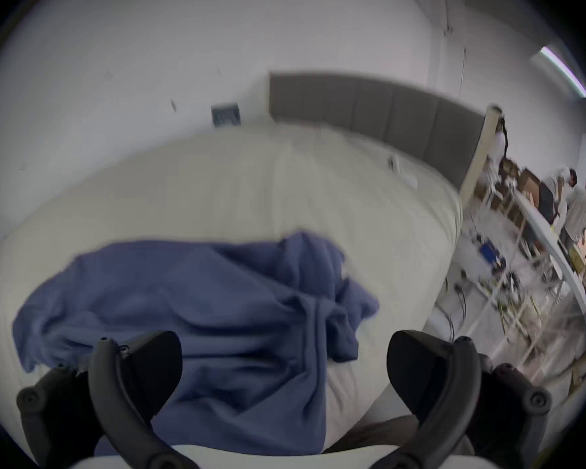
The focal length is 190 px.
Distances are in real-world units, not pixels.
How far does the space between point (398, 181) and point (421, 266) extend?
11.40 inches

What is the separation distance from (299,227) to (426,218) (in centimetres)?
31.0

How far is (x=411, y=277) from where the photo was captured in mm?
256

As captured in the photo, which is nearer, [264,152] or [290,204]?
[290,204]

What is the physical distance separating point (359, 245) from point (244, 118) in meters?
1.165

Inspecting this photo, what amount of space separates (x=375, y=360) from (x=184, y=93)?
1.250 metres

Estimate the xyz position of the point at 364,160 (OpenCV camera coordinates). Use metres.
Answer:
(0.223, -0.229, 0.533)

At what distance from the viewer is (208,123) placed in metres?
0.916

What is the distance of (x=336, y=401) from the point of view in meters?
0.137

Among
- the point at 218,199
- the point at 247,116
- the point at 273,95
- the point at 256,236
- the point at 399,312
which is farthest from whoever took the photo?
the point at 247,116

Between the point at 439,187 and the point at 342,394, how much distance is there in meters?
0.613

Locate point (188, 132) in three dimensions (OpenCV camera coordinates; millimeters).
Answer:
(-583, -590, 865)

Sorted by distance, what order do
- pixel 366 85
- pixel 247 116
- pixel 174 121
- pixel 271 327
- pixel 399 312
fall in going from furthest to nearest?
1. pixel 247 116
2. pixel 174 121
3. pixel 366 85
4. pixel 399 312
5. pixel 271 327

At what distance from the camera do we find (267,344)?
0.493 ft

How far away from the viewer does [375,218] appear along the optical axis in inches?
13.48

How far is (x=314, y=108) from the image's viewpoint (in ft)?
2.538

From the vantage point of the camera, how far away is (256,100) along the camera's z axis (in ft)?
3.365

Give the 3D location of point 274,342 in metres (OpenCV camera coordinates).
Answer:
(-0.016, 0.098, 0.152)

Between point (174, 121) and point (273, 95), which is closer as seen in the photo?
point (174, 121)

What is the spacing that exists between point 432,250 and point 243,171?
1.432 feet

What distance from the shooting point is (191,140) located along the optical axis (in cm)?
63.4

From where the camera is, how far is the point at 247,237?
27.0 cm

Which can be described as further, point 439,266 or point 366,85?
point 366,85
